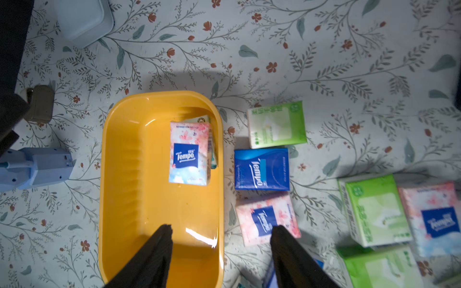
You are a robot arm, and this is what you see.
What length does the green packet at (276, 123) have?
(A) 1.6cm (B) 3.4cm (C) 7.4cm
C
